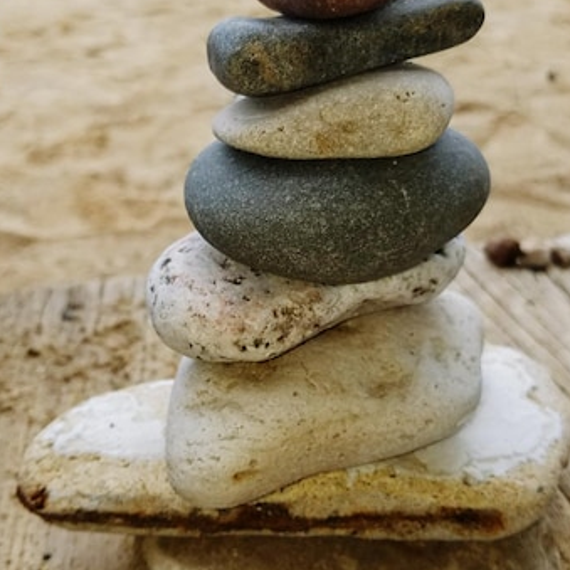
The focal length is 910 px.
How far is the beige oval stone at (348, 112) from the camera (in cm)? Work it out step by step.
Opposite edges: (216, 138), (452, 91)
Actual size ≈ 5.7 cm
Size in pixels = √((452 − 216)² + (138 − 91)²) = 241 px
Depth = focal length × actual size / size in pixels = 910 × 5.7 / 241 = 21.5 cm
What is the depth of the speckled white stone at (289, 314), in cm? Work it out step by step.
Opposite edges: (147, 282), (447, 288)
Actual size ≈ 7.5 cm
Size in pixels = √((447 − 147)² + (288 − 282)²) = 300 px
Depth = focal length × actual size / size in pixels = 910 × 7.5 / 300 = 22.8 cm
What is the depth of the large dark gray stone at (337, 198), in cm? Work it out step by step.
Opposite edges: (186, 210), (488, 196)
Actual size ≈ 7.3 cm
Size in pixels = √((488 − 186)² + (210 − 196)²) = 302 px
Depth = focal length × actual size / size in pixels = 910 × 7.3 / 302 = 22.0 cm
